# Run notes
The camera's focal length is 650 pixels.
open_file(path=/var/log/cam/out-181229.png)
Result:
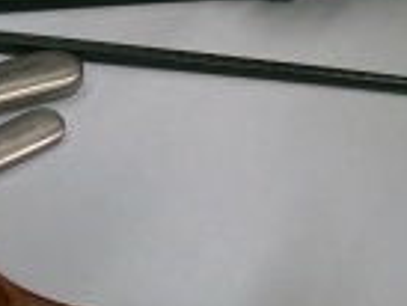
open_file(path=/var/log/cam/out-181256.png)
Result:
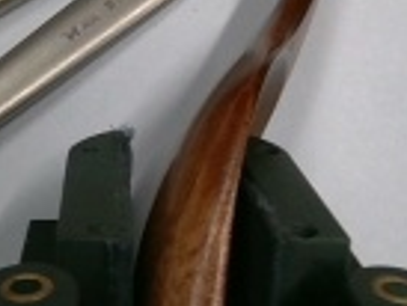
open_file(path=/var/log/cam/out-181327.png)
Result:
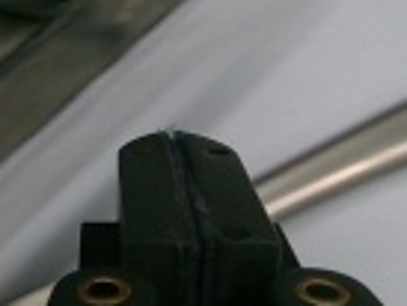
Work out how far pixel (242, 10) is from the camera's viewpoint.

17.6 centimetres

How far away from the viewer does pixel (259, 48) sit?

17.1 centimetres

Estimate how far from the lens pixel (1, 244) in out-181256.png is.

11.0 centimetres

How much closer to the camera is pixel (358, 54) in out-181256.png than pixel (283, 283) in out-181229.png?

2.5 centimetres

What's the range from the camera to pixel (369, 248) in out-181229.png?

17.6 centimetres

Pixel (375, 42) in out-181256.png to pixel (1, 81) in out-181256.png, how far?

7.8 centimetres

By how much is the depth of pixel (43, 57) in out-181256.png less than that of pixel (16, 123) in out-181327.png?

2.3 centimetres

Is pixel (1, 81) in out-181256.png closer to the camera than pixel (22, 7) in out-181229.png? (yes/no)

yes

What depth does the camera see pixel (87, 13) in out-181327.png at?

14.0 centimetres

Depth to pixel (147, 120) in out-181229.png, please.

19.0 centimetres

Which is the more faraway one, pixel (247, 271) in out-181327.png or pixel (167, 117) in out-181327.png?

pixel (167, 117) in out-181327.png

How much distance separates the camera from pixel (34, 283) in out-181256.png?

7.0 centimetres

